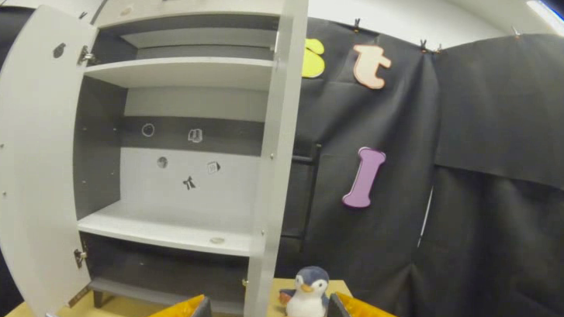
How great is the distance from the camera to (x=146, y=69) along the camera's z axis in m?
0.481

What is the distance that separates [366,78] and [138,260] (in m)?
1.272

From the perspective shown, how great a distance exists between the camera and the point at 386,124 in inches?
42.54

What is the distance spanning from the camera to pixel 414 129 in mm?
1079

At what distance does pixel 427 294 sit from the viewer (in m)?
0.894

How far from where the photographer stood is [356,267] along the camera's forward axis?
3.651 feet

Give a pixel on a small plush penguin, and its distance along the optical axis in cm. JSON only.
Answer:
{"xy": [305, 297], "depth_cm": 66.7}

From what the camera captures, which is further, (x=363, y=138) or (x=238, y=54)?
(x=363, y=138)

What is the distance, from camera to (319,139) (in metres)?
1.100

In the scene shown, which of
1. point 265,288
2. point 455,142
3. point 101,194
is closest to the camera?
point 265,288

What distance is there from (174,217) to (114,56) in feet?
1.950

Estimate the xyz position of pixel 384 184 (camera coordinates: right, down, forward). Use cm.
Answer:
(48.2, 11.9, 109.7)

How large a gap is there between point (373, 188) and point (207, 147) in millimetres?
768

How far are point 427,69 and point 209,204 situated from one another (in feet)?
4.142

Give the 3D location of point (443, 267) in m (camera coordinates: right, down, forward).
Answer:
(0.764, 0.513, 0.865)

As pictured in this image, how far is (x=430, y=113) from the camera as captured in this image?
3.443ft

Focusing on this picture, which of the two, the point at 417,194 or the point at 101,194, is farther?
the point at 417,194

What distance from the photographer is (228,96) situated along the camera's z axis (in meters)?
0.753
